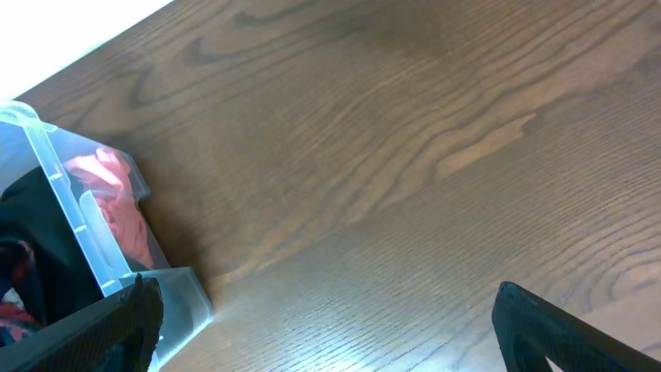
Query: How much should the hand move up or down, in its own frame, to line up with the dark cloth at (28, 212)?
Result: 8.6 centimetres down
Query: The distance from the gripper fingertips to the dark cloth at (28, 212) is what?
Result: ~36.5 centimetres
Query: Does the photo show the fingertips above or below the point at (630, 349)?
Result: above
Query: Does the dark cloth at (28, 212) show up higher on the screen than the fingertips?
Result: yes
